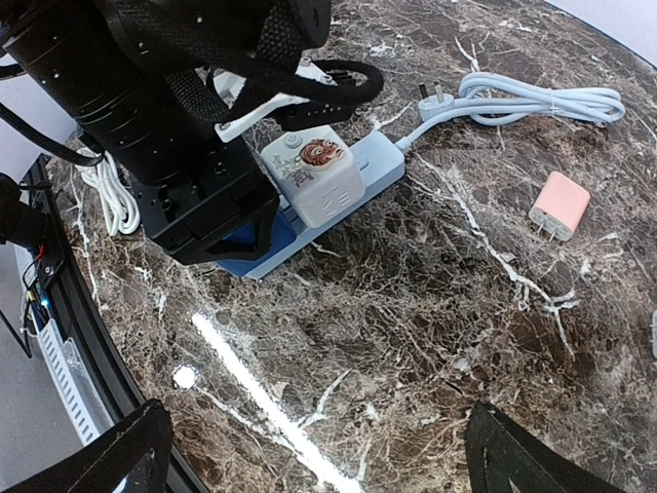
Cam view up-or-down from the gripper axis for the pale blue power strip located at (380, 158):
up
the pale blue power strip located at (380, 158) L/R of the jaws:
right
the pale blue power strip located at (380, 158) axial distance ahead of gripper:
236 mm
